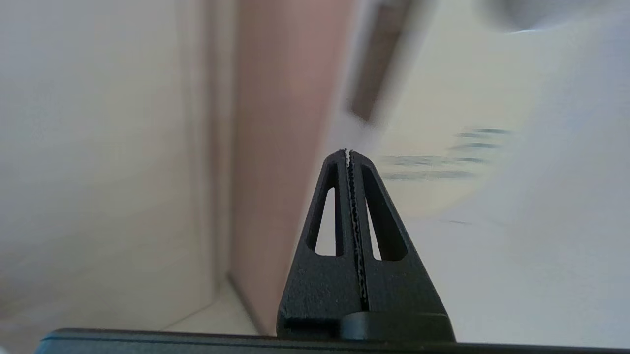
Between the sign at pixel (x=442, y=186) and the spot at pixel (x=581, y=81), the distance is 11 centimeters.
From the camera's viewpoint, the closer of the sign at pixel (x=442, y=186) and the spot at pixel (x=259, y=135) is the sign at pixel (x=442, y=186).
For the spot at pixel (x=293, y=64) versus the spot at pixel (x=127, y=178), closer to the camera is the spot at pixel (x=293, y=64).
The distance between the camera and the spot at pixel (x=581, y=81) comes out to 17 centimeters.
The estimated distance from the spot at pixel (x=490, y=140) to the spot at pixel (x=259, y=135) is 48 centimeters.
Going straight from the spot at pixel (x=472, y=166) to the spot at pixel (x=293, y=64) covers 33 centimeters.
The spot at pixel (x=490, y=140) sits 21 centimeters from the camera.
